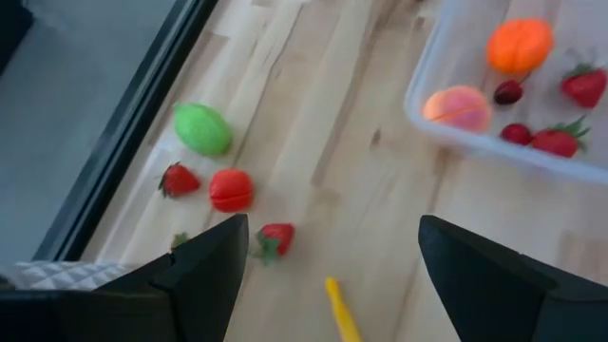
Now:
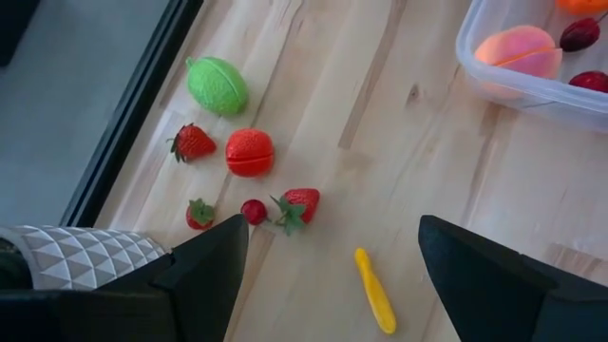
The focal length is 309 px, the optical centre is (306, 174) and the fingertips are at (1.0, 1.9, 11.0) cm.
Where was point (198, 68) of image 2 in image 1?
[185, 114]
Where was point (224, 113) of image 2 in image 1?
[208, 154]
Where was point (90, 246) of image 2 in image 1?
[81, 280]
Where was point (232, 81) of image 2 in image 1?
[216, 126]
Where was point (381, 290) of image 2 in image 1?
[349, 315]
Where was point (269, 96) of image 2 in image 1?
[249, 138]
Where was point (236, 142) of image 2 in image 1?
[218, 182]
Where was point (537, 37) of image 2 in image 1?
[470, 97]
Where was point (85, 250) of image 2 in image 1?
[76, 284]
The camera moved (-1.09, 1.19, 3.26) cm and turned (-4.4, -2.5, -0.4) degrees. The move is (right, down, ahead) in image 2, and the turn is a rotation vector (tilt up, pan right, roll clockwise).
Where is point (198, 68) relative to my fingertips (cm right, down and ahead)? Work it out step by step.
In image 1: (185, 114)
Lens distortion: small
Without the rotation = (185, 114) rotated by (4.4, 2.5, 0.4) degrees = (199, 89)
Disparity in y = 89 - 68 = 21 px
Pixels from centre = 89 - 174 = -85 px
Depth = (focal length * move down - pixels from centre * move ahead) / disparity = (309 * 1.19 - (-85) * 3.26) / 21 = (367.71 - (-277.1)) / 21 = 644.81 / 21 = 30.7 cm
Right of the camera: about -10.9 cm
Down from the camera: about -10.5 cm
Offset = (right, down, depth) - fingertips = (-10.9, -10.5, 30.7) - (1.0, 1.9, 11.0) = (-11.9, -12.4, 19.7) cm
Would the fingertips close on that exact spot? no
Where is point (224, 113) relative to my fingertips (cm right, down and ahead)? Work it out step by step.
In image 1: (208, 154)
Lens distortion: small
Without the rotation = (208, 154) rotated by (4.4, 2.5, 0.4) degrees = (222, 130)
Disparity in y = 130 - 113 = 17 px
Pixels from centre = 130 - 174 = -44 px
Depth = (focal length * move down - pixels from centre * move ahead) / disparity = (309 * 1.19 - (-44) * 3.26) / 17 = (367.71 - (-143.44)) / 17 = 511.15 / 17 = 30.1 cm
Right of the camera = (x - centre x) * depth / focal length = (224 - 306) * 30.1 / 309 = -8.0 cm
Down from the camera = (y - centre y) * depth / focal length = (113 - 174) * 30.1 / 309 = -5.9 cm
Offset = (right, down, depth) - fingertips = (-8.0, -5.9, 30.1) - (1.0, 1.9, 11.0) = (-9.0, -7.8, 19.1) cm
Would the fingertips close on that exact spot? no
